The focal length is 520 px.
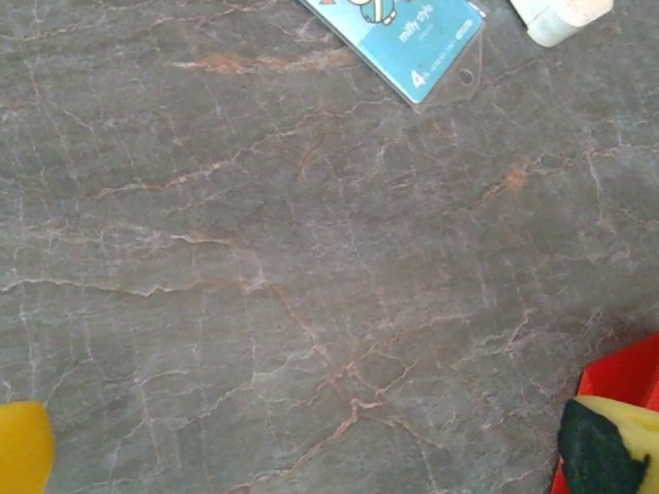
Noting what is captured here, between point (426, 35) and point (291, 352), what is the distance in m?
0.184

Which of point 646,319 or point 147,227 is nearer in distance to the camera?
point 147,227

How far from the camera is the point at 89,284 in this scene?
0.624 feet

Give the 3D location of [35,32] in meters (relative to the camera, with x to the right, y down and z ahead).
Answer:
(-0.121, -0.088, 0.202)

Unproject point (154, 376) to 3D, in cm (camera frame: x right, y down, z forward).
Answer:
(-6.6, 4.9, 19.3)

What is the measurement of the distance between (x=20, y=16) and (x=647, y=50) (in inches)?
15.13

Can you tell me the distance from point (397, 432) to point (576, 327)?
120 millimetres

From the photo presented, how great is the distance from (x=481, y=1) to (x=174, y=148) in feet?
0.692

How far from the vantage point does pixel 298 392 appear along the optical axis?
214mm

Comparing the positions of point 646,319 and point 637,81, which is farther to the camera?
point 637,81

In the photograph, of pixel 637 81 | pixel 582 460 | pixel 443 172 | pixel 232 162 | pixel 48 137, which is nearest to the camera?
pixel 582 460

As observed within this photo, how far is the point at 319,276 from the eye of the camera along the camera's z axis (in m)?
0.229

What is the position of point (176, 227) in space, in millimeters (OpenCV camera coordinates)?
(-62, -8, 208)

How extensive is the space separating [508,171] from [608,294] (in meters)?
0.088

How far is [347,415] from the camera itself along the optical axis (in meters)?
0.220

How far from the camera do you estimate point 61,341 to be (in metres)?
0.182

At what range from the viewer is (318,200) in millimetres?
237

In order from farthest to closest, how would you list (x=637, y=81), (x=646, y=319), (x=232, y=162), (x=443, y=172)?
(x=637, y=81) → (x=646, y=319) → (x=443, y=172) → (x=232, y=162)

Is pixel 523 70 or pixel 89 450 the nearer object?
pixel 89 450

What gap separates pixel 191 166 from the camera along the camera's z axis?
217 mm

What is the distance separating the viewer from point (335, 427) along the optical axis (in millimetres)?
217

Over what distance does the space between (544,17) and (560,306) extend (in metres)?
0.168

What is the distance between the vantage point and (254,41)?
0.243m
